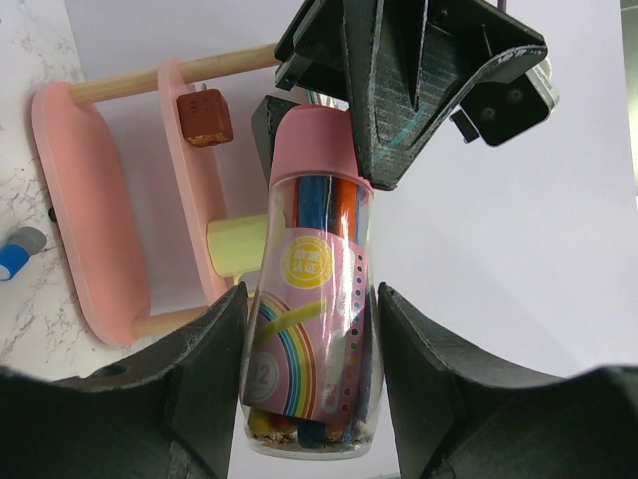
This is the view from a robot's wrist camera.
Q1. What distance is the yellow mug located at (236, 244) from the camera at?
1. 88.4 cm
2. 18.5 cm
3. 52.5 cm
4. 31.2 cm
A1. 3. 52.5 cm

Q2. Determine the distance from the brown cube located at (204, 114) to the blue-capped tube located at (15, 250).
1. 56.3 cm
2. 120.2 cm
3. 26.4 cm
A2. 3. 26.4 cm

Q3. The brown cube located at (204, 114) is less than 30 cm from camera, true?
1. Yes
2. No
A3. 2. No

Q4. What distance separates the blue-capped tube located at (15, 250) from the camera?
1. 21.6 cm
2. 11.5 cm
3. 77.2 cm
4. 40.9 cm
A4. 4. 40.9 cm

